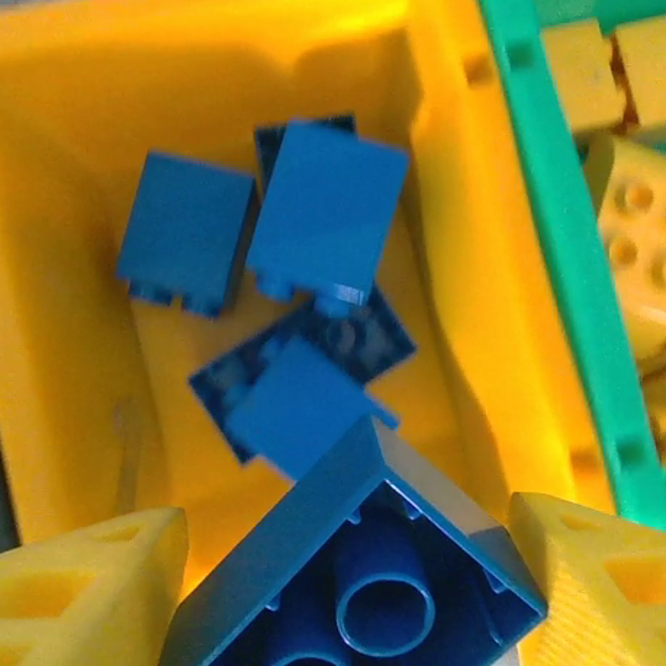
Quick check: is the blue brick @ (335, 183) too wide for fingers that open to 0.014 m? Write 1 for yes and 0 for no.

1

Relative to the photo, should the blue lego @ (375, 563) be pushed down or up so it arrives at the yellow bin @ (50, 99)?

Up

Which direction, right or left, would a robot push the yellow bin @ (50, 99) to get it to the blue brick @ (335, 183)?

Right

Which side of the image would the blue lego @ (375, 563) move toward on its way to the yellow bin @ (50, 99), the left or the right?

Left

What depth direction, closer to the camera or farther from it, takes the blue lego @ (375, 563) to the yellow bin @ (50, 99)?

Farther

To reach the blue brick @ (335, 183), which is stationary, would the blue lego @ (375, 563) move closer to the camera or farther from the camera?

Farther

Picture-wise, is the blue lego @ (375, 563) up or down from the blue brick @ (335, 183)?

Down

